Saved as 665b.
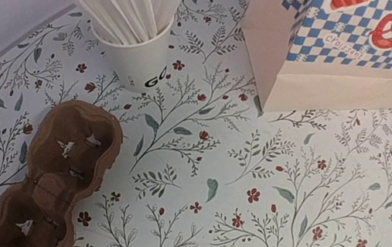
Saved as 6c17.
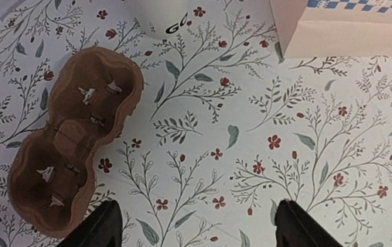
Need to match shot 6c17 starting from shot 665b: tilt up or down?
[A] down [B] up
[A] down
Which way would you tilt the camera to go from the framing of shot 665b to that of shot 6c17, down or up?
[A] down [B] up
[A] down
